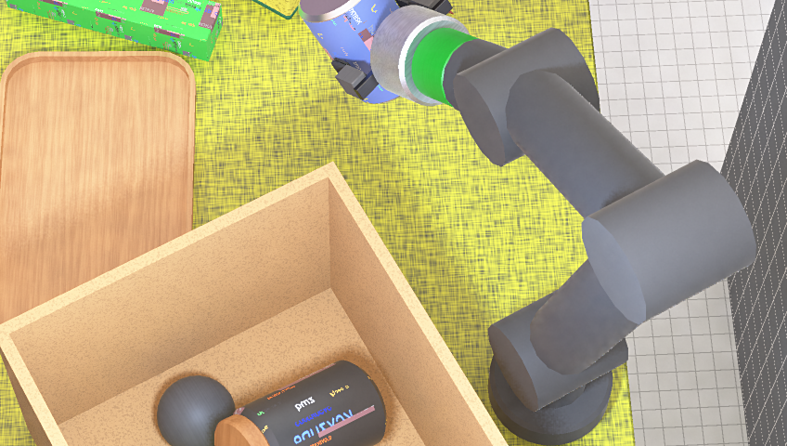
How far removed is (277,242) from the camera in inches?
73.78

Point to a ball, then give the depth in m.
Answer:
[193, 411], 1.891 m

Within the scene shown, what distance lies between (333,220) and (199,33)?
29.8 centimetres

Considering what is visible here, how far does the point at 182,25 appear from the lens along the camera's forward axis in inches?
82.09

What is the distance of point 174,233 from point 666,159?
117.4cm

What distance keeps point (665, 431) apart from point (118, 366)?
1.142 m

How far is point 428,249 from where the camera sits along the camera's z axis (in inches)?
80.06

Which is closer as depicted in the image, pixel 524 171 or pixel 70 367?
pixel 70 367

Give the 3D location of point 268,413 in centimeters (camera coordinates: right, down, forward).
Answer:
(-9.8, 14.9, 179.4)

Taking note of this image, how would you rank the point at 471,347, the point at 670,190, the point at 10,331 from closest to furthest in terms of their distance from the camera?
the point at 670,190 → the point at 10,331 → the point at 471,347

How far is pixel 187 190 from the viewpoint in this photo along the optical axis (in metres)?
2.040

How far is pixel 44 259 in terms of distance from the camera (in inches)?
79.53

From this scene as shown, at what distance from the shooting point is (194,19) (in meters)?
2.088

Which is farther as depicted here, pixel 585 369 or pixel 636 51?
pixel 636 51

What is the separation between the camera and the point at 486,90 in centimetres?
175.9

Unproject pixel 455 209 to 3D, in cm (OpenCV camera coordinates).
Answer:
(5.5, -1.2, 205.1)

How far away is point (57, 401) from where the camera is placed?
1.911 m

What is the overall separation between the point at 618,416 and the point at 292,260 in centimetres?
31.4
